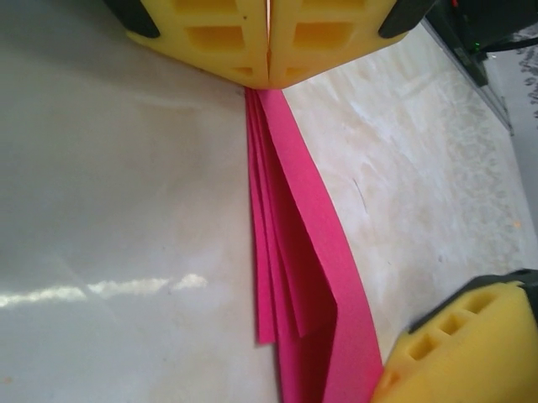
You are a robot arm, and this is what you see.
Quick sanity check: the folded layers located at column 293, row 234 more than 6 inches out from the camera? No
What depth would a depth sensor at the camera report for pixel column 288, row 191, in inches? 3.4 inches
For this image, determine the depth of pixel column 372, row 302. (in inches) 4.3 inches
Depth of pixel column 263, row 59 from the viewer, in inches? 2.8 inches
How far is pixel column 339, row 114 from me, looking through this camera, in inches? 4.7 inches
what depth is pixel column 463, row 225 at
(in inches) 8.1 inches
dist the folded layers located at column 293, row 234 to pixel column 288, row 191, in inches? 0.4 inches
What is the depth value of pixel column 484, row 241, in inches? 9.3 inches
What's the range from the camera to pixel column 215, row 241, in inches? 2.8 inches
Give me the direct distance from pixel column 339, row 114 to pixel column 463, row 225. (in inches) 5.4 inches
